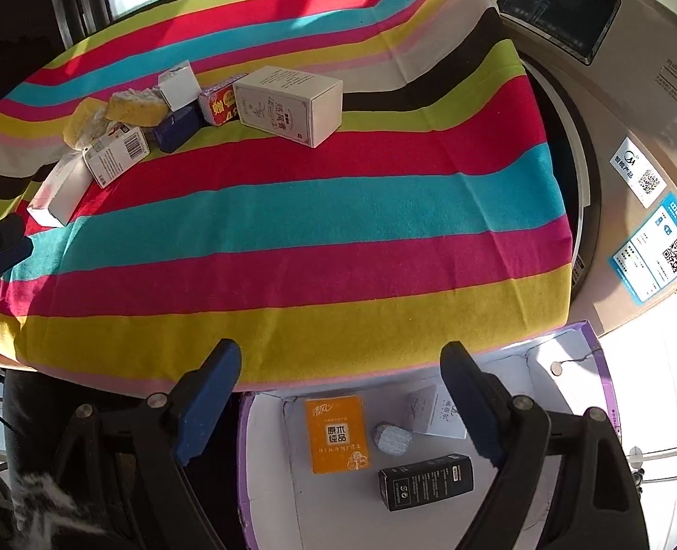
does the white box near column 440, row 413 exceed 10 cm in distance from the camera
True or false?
True.
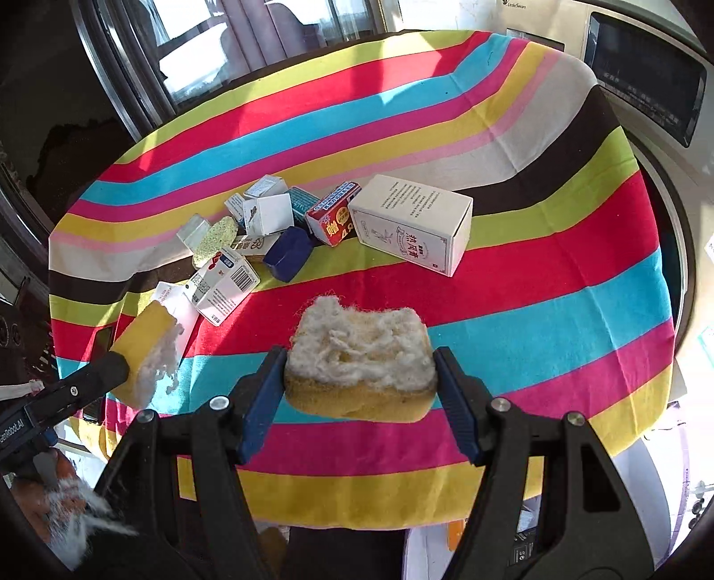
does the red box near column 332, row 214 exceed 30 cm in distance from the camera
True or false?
False.
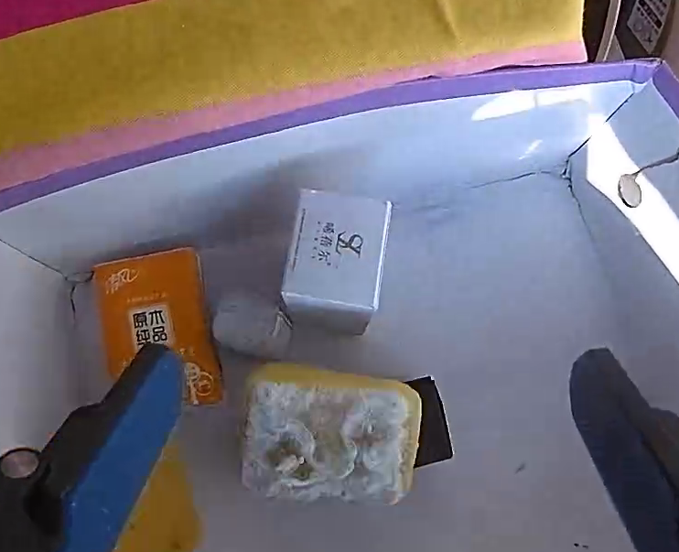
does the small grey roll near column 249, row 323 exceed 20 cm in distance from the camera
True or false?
True.
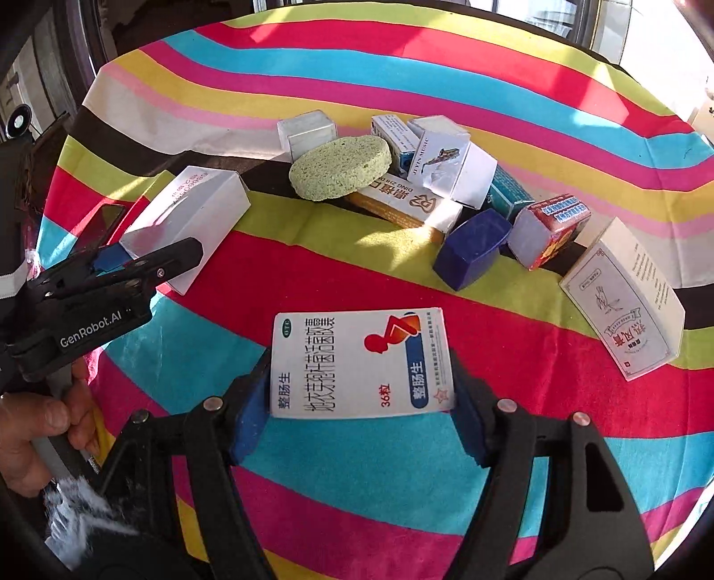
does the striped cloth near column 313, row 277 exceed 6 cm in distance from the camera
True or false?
True.
